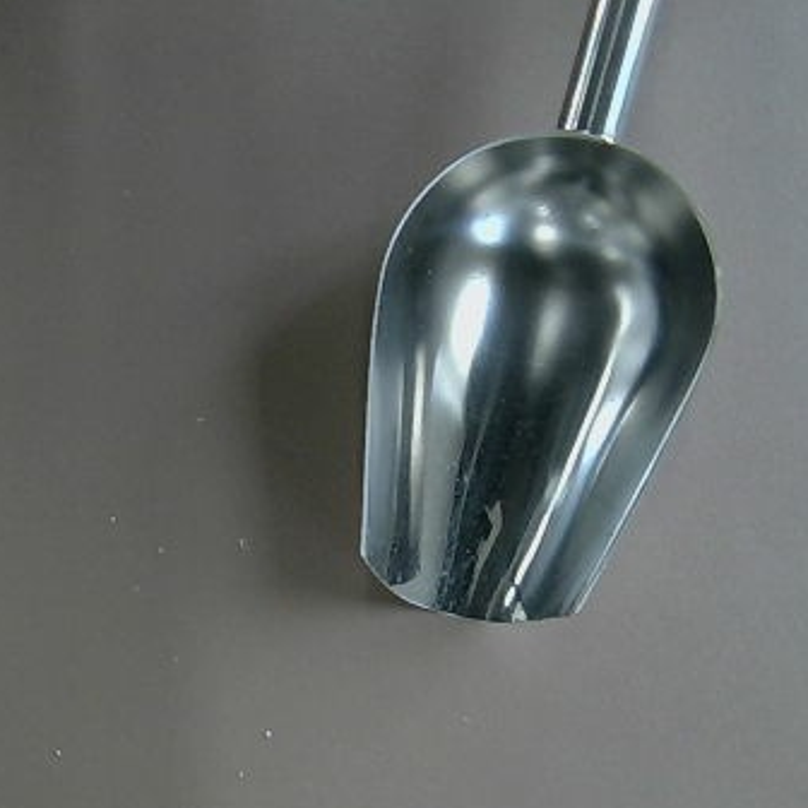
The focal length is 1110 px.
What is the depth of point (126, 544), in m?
0.368
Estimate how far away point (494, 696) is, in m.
0.364
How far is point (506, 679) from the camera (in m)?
0.363
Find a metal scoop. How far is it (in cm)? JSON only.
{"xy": [547, 284], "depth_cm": 33.9}
